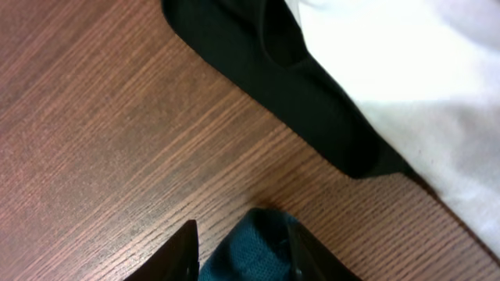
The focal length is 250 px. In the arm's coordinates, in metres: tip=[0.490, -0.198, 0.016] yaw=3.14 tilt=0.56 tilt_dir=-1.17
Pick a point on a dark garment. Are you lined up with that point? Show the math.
Dark garment: pixel (242, 32)
Going straight down, the gripper lands at: (252, 227)
Error right in the image ≈ -0.005 m
Error up in the image ≈ 0.084 m
Image right, in the arm's axes = (cos(yaw), sin(yaw)) = (cos(3.14), sin(3.14)) = (-1.000, 0.002)
Image up, in the arm's axes = (-sin(yaw), cos(yaw)) = (-0.002, -1.000)
Move = error right × image right + error up × image up = -0.005 × (-1.000, 0.002) + 0.084 × (-0.002, -1.000) = (0.005, -0.084) m
Target = tip + move = (0.490, -0.198) + (0.005, -0.084) = (0.495, -0.282) m
Length of the move = √(0.005² + (-0.084)²) = 0.084 m
Lined up (within 0.02 m)? 0.084 ≥ 0.02, so no
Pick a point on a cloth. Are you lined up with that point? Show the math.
Cloth: pixel (407, 51)
Going straight down, the gripper lands at: (252, 227)
Error right in the image ≈ 0.057 m
Error up in the image ≈ 0.064 m
Image right, in the arm's axes = (cos(yaw), sin(yaw)) = (cos(3.14), sin(3.14)) = (-1.000, 0.002)
Image up, in the arm's axes = (-sin(yaw), cos(yaw)) = (-0.002, -1.000)
Move = error right × image right + error up × image up = 0.057 × (-1.000, 0.002) + 0.064 × (-0.002, -1.000) = (-0.057, -0.064) m
Target = tip + move = (0.490, -0.198) + (-0.057, -0.064) = (0.433, -0.262) m
Length of the move = √((-0.057)² + (-0.064)²) = 0.086 m
Lined up (within 0.02 m)? 0.086 ≥ 0.02, so no
